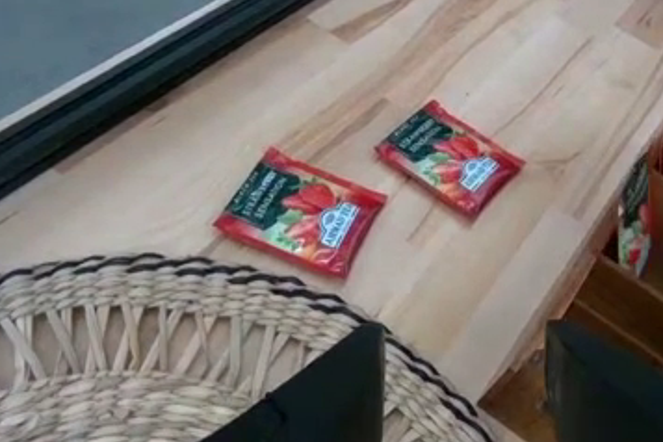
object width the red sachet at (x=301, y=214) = 72 mm
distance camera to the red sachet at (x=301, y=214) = 328 mm
